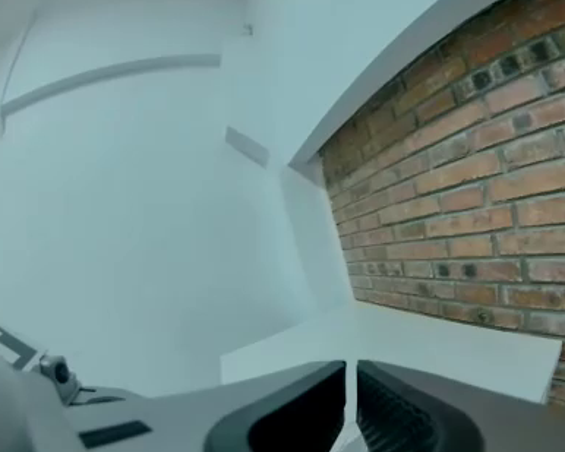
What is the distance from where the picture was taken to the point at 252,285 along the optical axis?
977mm

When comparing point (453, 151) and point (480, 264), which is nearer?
point (480, 264)

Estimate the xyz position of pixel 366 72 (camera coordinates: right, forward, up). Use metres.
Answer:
(0.170, 0.449, 0.367)

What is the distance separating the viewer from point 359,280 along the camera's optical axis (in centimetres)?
85.6

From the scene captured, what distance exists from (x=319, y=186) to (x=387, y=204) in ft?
1.300

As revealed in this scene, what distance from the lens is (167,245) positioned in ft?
3.059

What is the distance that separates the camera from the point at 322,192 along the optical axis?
0.981 metres

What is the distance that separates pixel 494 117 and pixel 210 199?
3.324 feet

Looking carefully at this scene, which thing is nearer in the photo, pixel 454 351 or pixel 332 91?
pixel 454 351

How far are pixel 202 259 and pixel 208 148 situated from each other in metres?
0.498

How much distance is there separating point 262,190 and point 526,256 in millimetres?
1008

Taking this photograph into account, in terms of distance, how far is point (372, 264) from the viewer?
0.752m

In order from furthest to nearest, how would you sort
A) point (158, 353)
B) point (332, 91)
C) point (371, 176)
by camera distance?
1. point (158, 353)
2. point (371, 176)
3. point (332, 91)

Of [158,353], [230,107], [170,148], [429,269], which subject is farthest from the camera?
[230,107]

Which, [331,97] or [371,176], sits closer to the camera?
[331,97]

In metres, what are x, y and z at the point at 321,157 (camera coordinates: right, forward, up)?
(0.161, 0.973, 0.308)

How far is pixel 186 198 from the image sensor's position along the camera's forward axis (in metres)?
0.985

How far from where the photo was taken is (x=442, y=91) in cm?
38.8

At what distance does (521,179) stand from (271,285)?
3.146 feet

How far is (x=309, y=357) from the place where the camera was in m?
0.551

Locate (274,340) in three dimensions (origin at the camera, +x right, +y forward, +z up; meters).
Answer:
(-0.047, 0.765, -0.414)

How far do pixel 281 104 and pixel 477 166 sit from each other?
30.89 inches

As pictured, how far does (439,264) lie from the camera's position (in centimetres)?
46.7
